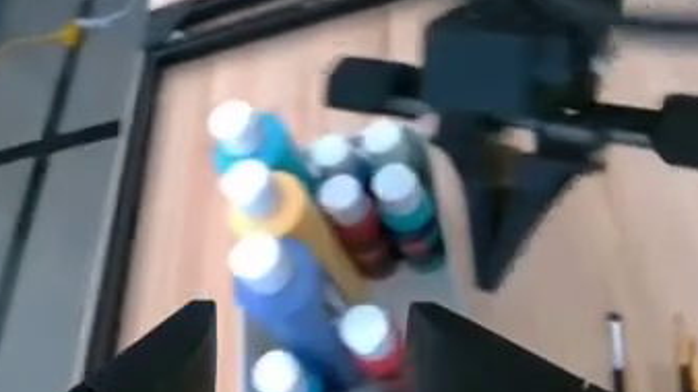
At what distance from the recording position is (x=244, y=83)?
2.166ft

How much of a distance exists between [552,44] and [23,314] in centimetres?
177.9

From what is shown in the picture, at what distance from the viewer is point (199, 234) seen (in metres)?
0.575

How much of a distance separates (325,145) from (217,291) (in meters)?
0.169

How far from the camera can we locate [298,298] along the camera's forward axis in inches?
14.14

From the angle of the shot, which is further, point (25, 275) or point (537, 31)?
point (25, 275)

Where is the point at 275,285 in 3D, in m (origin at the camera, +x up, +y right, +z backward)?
(-0.048, -0.040, -0.355)

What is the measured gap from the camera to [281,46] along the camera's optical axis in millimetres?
670

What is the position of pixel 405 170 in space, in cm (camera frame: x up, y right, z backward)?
(1.6, 3.3, -42.6)

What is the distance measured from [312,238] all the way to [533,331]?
6.43 inches

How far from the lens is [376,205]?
0.439 m

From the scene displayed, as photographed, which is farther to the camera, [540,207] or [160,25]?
[160,25]

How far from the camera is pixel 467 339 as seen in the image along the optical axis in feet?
0.296

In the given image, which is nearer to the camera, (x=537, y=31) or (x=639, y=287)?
(x=537, y=31)

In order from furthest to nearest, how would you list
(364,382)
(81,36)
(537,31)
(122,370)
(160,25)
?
(81,36) > (160,25) > (364,382) > (537,31) > (122,370)

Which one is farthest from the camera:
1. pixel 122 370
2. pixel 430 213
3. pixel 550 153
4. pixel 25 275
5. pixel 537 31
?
pixel 25 275

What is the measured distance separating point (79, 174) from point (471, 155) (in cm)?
184.0

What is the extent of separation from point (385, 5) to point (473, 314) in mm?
327

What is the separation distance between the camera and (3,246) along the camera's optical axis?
6.137ft

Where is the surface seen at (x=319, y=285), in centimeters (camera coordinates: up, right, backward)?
(-5.0, -1.8, -37.4)

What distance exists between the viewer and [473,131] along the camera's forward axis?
311 millimetres

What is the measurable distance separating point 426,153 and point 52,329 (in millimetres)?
1497

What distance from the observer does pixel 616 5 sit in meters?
0.284
